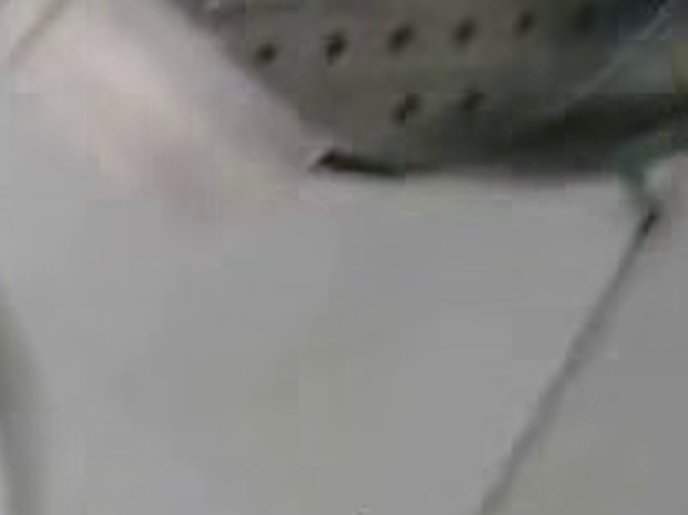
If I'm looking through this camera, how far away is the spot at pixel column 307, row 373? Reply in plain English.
Close to 49.6cm.

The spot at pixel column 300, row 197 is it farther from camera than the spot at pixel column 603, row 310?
No.

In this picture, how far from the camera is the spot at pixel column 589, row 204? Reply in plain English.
Looks like 56.3cm.

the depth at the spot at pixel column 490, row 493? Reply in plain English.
Roughly 54.5cm.

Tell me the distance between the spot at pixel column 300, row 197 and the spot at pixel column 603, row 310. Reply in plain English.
Approximately 17.1cm.

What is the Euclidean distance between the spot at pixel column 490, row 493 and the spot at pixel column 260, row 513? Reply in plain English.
About 11.9cm.

